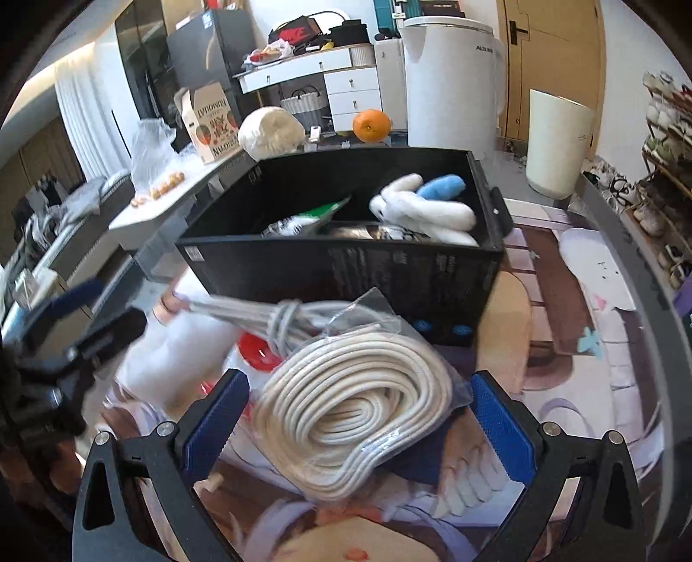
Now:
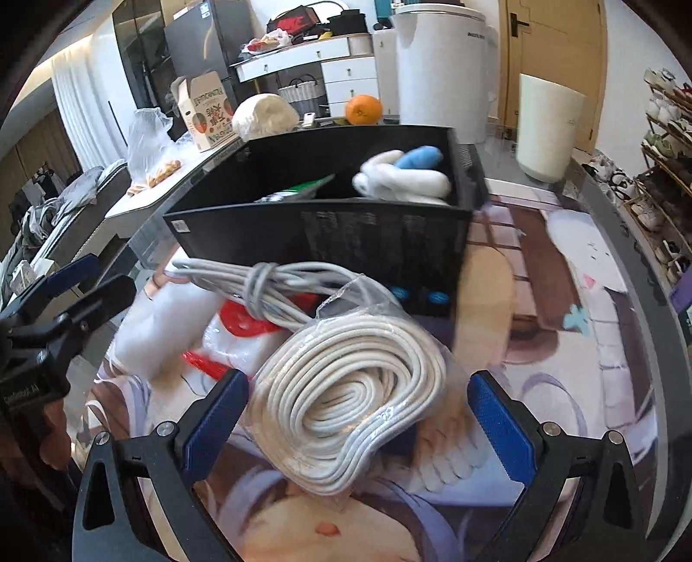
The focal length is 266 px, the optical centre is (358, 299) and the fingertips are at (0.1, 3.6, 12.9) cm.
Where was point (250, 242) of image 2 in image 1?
[271, 275]
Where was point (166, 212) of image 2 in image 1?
[178, 238]
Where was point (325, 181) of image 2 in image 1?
[342, 204]
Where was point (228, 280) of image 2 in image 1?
[249, 321]
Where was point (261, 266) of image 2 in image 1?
[285, 305]
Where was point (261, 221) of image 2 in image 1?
[285, 254]
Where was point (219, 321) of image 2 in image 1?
[237, 353]
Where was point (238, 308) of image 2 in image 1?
[258, 341]
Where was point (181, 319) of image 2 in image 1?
[197, 351]
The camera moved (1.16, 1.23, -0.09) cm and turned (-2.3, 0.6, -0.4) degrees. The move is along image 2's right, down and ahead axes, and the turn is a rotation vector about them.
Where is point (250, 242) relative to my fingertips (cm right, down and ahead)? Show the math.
Same point in image 1: (271, 275)
Lens distortion: too large to triangulate
Estimated depth ≈ 13.4 cm
Right of the camera ≈ -5.9 cm
Down from the camera ≈ -3.1 cm
Offset = (right, down, depth) − fingertips = (-5.9, -3.1, 13.4) − (0.1, 3.6, 12.9) = (-6.0, -6.7, 0.5) cm
Is that point where the fingertips would close? no
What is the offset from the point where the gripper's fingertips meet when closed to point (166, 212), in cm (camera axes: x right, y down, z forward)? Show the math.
Same point in image 1: (178, 238)
Lens distortion: too large to triangulate
Estimated depth ≈ 13.2 cm
Right of the camera ≈ -12.5 cm
Down from the camera ≈ -5.6 cm
Offset = (right, down, depth) − fingertips = (-12.5, -5.6, 13.2) − (0.1, 3.6, 12.9) = (-12.6, -9.2, 0.3) cm
Is that point where the fingertips would close? no
